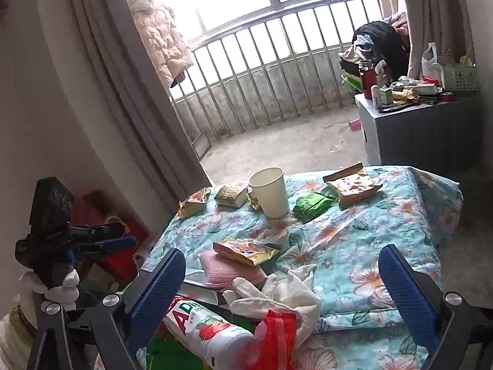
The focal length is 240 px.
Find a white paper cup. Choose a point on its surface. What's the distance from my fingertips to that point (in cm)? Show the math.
Where the fingertips would meet: pixel (282, 250), depth ≈ 12.9 cm
White paper cup: pixel (275, 190), depth ≈ 45.3 cm
Ahead = object depth − fingertip depth = 45.3 − 12.9 = 32.4 cm
Right of the fingertips ≈ -1.0 cm
Down from the fingertips ≈ -2.3 cm
Total distance = √(ahead² + right² + down²) = √(32.4² + (-1.0)² + (-2.3)²) = 32.5 cm
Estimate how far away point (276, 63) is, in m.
2.067
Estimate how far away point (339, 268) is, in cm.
34.3
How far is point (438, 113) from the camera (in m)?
0.859
